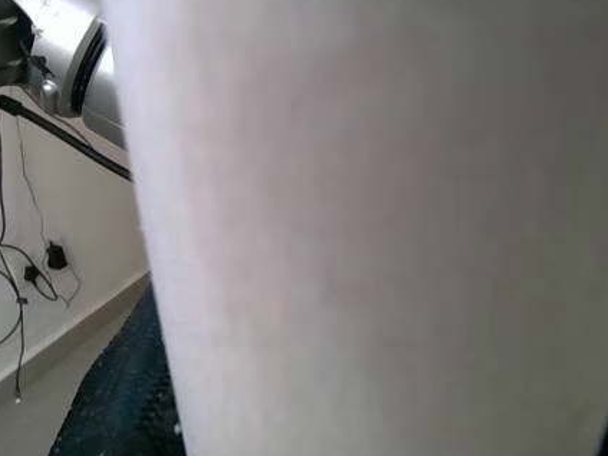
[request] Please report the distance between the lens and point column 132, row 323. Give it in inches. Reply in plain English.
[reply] Around 2.9 inches.
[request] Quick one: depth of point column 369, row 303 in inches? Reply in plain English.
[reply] 2.0 inches, roughly.
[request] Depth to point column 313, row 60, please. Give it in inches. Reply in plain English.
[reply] It's about 1.6 inches away.
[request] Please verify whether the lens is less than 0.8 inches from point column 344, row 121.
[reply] No.
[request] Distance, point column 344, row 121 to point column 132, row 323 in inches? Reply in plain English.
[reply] I'd say 1.7 inches.
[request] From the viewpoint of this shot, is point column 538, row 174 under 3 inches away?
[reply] Yes.
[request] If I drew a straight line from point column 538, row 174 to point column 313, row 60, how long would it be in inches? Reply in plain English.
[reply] It's about 0.7 inches.
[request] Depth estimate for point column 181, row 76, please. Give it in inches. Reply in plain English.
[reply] I'd estimate 1.8 inches.
